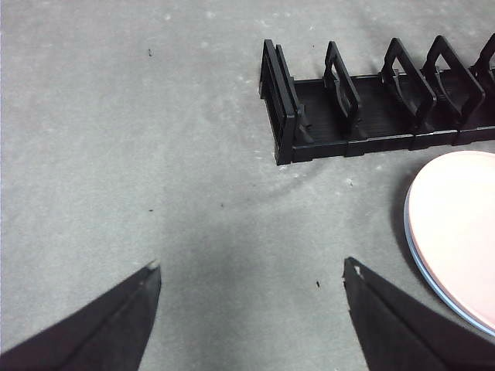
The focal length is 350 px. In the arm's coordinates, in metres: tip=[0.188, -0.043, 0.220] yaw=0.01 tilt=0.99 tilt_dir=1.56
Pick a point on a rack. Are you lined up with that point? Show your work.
Rack: at (339, 114)
Where the gripper would land if lowered straight down: (245, 369)
Gap right in the picture ≈ 0.110 m
Gap up in the picture ≈ 0.274 m
Picture right, in the arm's axes = (cos(yaw), sin(yaw)) = (cos(0.01), sin(0.01)) = (1.000, 0.010)
Picture up, in the arm's axes = (-sin(yaw), cos(yaw)) = (-0.010, 1.000)
Move = gap right * picture right + gap up * picture up = 0.110 * (1.000, 0.010) + 0.274 * (-0.010, 1.000) = (0.107, 0.275) m
New position = tip + move = (0.188, -0.043) + (0.107, 0.275) = (0.295, 0.232) m
Distance to move = sqrt(0.107^2 + 0.275^2) = 0.295 m
Lined up (within 0.02 m)? 0.295 >= 0.02, so no
